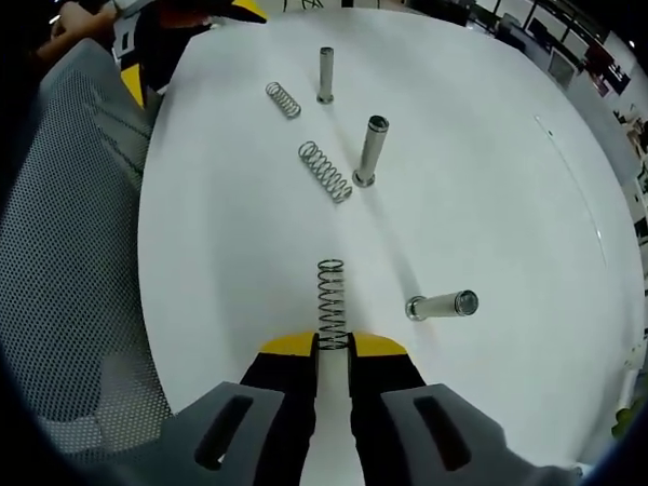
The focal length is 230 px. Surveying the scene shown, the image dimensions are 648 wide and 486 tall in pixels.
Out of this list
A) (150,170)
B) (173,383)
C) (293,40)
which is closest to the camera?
(173,383)

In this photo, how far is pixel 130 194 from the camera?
0.178 m

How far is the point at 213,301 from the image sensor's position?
13.3 cm

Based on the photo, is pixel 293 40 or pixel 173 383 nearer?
pixel 173 383

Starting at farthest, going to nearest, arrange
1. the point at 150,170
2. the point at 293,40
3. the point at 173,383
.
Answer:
the point at 293,40
the point at 150,170
the point at 173,383

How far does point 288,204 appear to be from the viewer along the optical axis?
15.5 centimetres

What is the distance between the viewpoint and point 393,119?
186mm

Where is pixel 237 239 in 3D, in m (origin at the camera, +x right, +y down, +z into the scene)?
(-0.058, -0.002, 0.146)

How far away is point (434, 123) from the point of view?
18.7cm

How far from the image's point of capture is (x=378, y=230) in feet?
0.487

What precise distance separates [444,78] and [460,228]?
0.790 ft

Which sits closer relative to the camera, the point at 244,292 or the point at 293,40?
the point at 244,292

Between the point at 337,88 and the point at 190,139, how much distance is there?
160 millimetres

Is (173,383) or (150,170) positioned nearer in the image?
(173,383)

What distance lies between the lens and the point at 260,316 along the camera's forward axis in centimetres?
13.0

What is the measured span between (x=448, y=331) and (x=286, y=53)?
1.194 ft

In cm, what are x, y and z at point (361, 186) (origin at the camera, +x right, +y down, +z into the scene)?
(2.7, -4.1, 15.9)

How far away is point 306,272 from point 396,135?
140 mm

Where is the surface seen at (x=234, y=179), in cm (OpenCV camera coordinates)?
(-6.9, -4.8, 16.2)

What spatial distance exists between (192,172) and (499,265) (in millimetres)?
263

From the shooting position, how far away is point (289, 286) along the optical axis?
137mm

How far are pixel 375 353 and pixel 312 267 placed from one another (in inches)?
2.71

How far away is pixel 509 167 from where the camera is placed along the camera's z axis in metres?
0.174
